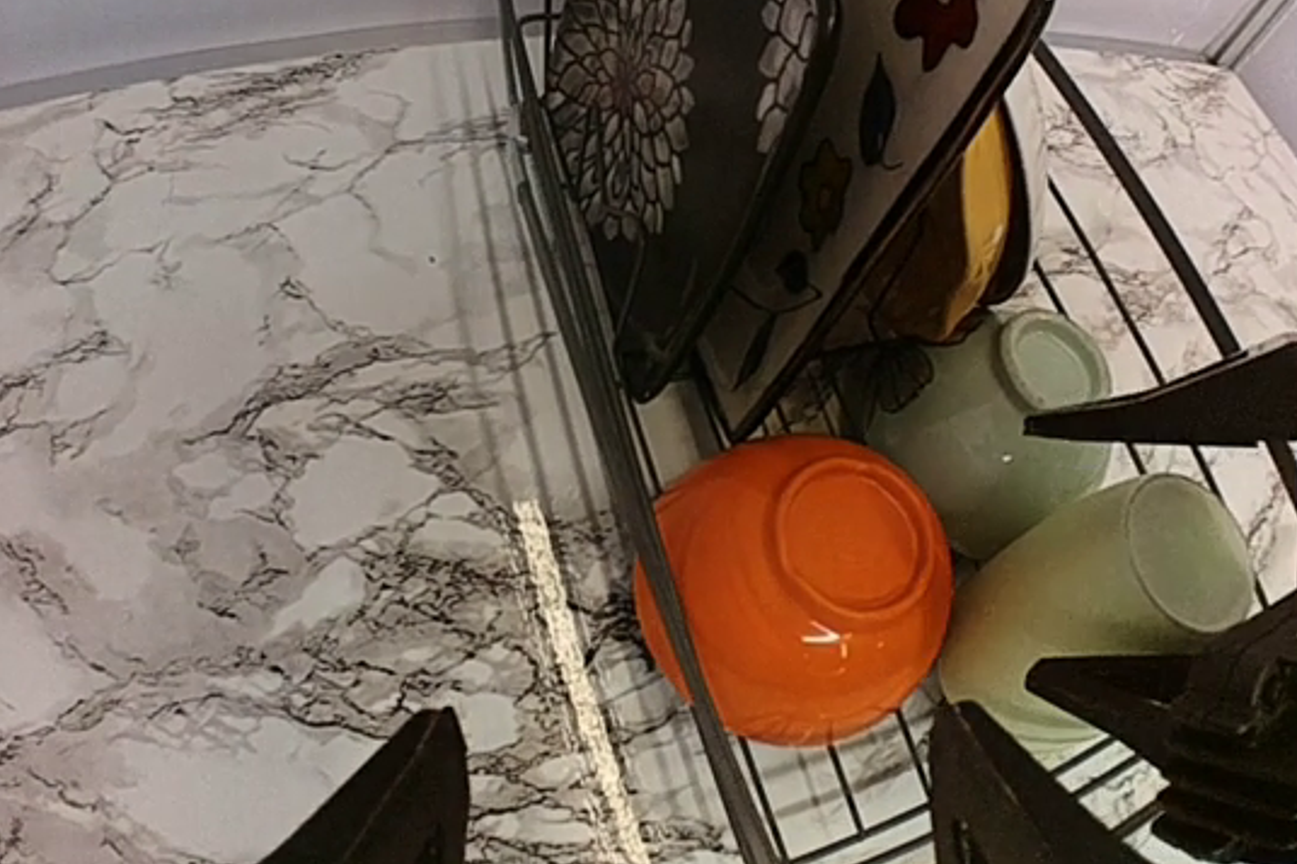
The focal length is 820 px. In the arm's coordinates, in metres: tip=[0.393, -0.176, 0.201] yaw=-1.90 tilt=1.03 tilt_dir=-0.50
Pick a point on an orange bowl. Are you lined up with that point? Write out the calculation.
Orange bowl: pixel (806, 550)
Spot straight below the gripper: (552, 786)
Gap right in the picture ≈ 0.067 m
Gap up in the picture ≈ 0.069 m
Picture right, in the arm's axes = (cos(yaw), sin(yaw)) = (cos(-1.90), sin(-1.90)) = (-0.323, -0.946)
Picture up, in the arm's axes = (-sin(yaw), cos(yaw)) = (0.946, -0.323)
Move = gap right × picture right + gap up × picture up = 0.067 × (-0.323, -0.946) + 0.069 × (0.946, -0.323) = (0.044, -0.086) m
Target = tip + move = (0.393, -0.176) + (0.044, -0.086) = (0.437, -0.262) m
Distance to move = √(0.044² + (-0.086)²) = 0.097 m
Lined up (within 0.02 m)? 0.097 ≥ 0.02, so no
